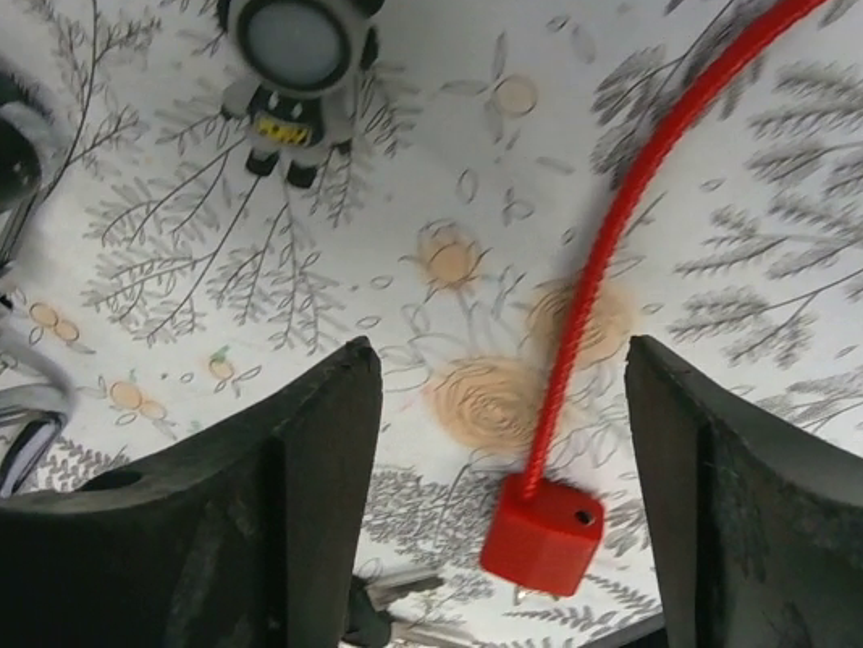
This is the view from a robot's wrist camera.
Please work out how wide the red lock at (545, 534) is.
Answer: I'd say 0.032 m.
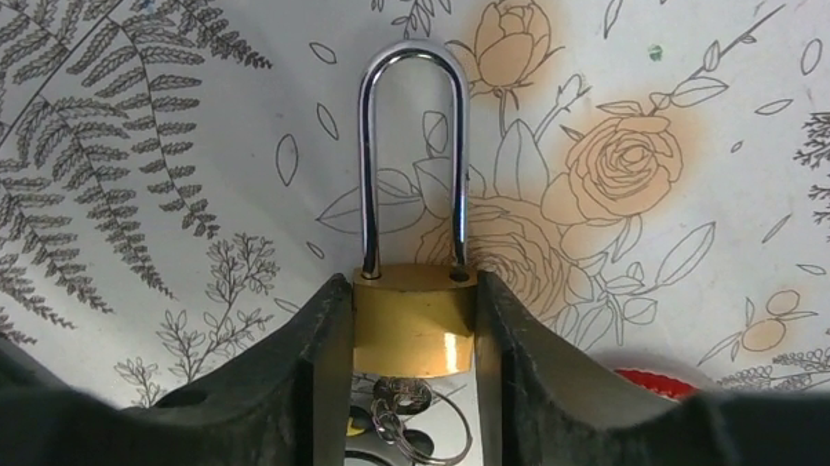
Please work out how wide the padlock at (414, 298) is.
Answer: I'd say 0.025 m.
